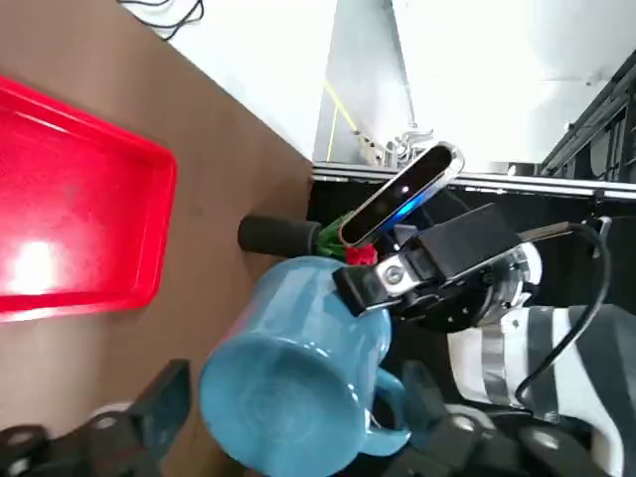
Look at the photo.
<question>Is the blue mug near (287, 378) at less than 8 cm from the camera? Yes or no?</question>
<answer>No</answer>
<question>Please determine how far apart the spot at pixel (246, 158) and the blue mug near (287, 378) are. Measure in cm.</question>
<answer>81.6 cm</answer>
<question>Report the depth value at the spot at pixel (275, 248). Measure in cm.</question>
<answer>92.8 cm</answer>
